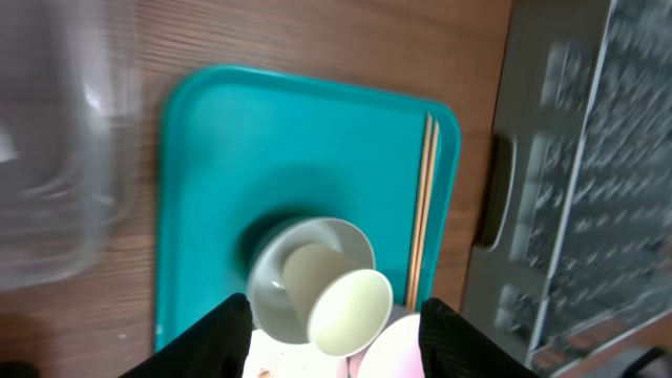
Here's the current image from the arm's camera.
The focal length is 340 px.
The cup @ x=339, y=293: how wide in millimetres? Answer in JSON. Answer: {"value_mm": 67}
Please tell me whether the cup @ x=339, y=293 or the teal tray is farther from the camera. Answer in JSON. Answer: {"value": "teal tray"}
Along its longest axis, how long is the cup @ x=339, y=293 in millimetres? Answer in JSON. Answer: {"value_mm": 96}
